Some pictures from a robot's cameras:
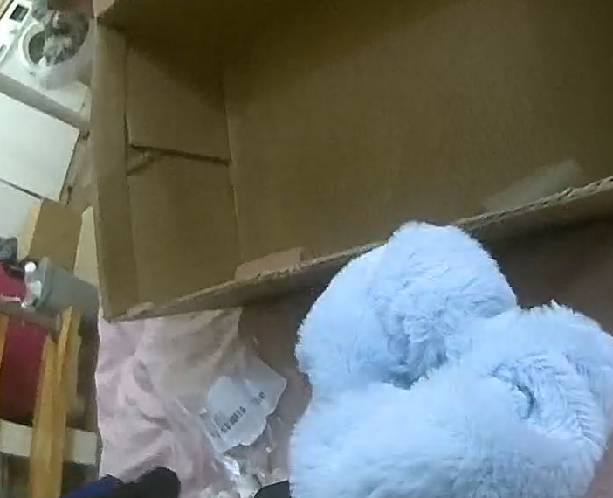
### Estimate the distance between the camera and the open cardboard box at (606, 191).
0.12 m

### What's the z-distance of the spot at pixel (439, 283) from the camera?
0.09 m

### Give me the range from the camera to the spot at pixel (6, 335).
1.55 m

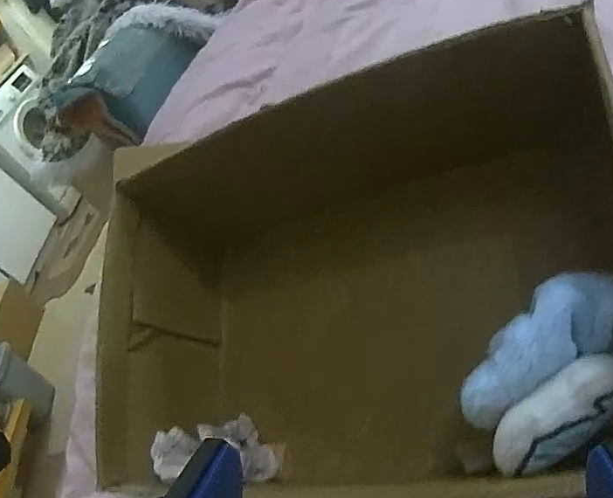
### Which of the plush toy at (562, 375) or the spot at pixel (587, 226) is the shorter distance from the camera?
the plush toy at (562, 375)

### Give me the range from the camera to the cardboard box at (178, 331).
0.35 m

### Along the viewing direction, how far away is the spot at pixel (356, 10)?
0.72 m

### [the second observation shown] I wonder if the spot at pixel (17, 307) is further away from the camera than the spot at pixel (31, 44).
no

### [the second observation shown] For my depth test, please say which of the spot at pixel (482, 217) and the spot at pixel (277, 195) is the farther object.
the spot at pixel (277, 195)

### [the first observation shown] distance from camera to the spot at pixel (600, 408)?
0.07 m

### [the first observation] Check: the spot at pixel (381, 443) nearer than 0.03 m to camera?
no

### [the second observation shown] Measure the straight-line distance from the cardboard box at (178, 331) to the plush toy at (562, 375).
0.24 m

